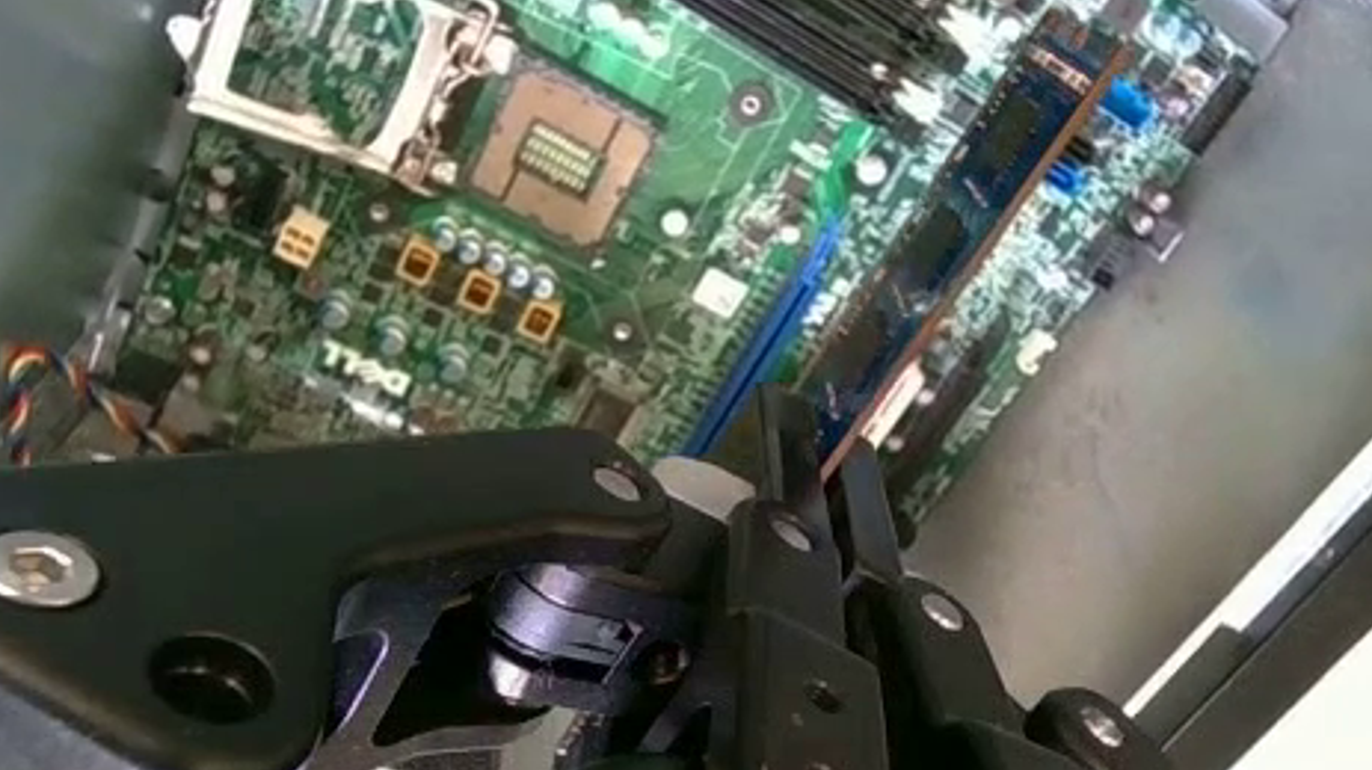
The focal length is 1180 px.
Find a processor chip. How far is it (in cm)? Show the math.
Pixel: (561, 158)
Edge pixels: (496, 121), (627, 190)
Span in the image = √((627 - 496)² + (190 - 121)²) = 148 px
Real span ≈ 3.9 cm
Depth = focal length × real span / span in the image = 1180 × 3.9 / 148 = 31.1 cm
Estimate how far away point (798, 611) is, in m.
0.108
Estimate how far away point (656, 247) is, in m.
0.335
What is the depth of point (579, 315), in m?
0.344
